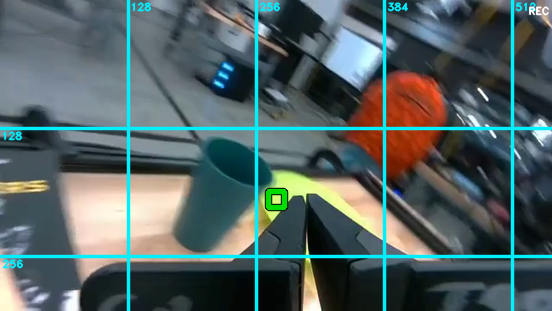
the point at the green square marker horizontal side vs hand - left
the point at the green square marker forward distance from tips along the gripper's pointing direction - 30.4 cm
